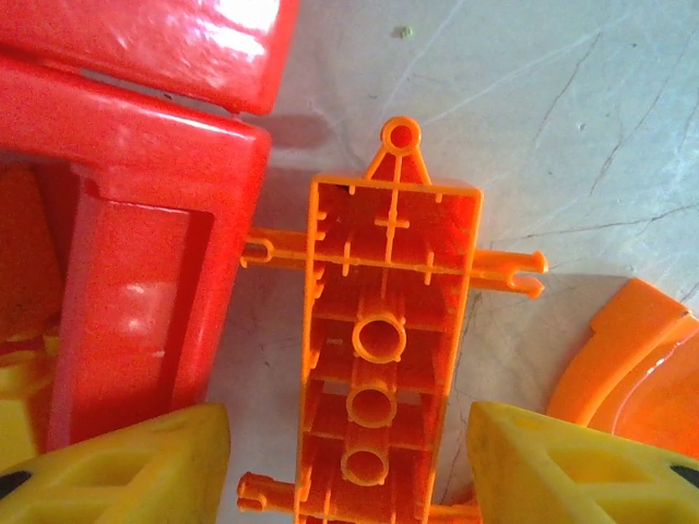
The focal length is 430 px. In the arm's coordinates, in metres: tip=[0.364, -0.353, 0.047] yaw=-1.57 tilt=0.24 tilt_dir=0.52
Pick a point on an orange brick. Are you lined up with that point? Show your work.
Orange brick: at (388, 349)
Where the gripper would land: (347, 420)
Error right in the image ≈ 0.009 m
Error up in the image ≈ 0.018 m
Image right, in the arm's axes = (cos(yaw), sin(yaw)) = (cos(-1.57), sin(-1.57)) = (0.001, -1.000)
Image up, in the arm's axes = (-sin(yaw), cos(yaw)) = (1.000, 0.001)
Move = error right × image right + error up × image up = 0.009 × (0.001, -1.000) + 0.018 × (1.000, 0.001) = (0.018, -0.009) m
Target = tip + move = (0.364, -0.353) + (0.018, -0.009) = (0.382, -0.362) m
Distance to move = √(0.018² + (-0.009)²) = 0.02012 m
Lined up (within 0.02 m)? 0.02012 ≥ 0.02, so no
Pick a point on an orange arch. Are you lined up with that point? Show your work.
Orange arch: at (644, 361)
Where the gripper would land: (347, 420)
Error right in the image ≈ 0.069 m
Error up in the image ≈ 0.010 m
Image right, in the arm's axes = (cos(yaw), sin(yaw)) = (cos(-1.57), sin(-1.57)) = (0.001, -1.000)
Image up, in the arm's axes = (-sin(yaw), cos(yaw)) = (1.000, 0.001)
Move = error right × image right + error up × image up = 0.069 × (0.001, -1.000) + 0.010 × (1.000, 0.001) = (0.010, -0.069) m
Target = tip + move = (0.364, -0.353) + (0.010, -0.069) = (0.374, -0.422) m
Distance to move = √(0.010² + (-0.069)²) = 0.070 m
Lined up (within 0.02 m)? 0.070 ≥ 0.02, so no
